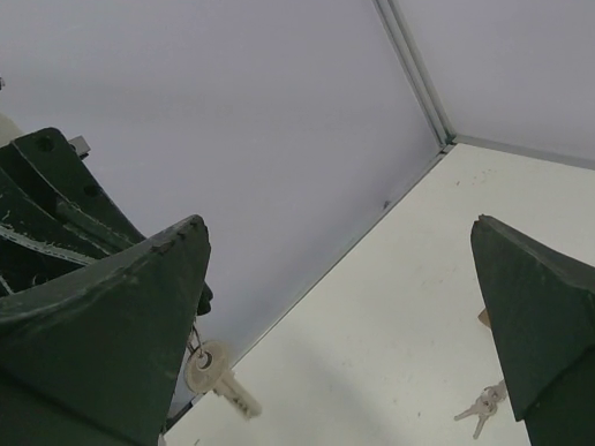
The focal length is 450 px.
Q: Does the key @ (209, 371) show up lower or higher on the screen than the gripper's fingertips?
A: lower
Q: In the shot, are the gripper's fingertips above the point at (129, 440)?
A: yes
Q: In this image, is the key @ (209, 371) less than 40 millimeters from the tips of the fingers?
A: no
